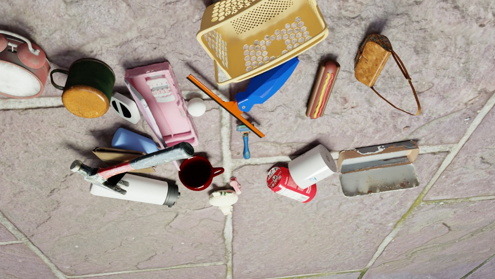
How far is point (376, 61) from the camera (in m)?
0.63
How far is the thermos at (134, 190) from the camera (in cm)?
95.5
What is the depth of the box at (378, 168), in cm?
97.7
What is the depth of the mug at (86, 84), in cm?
66.2
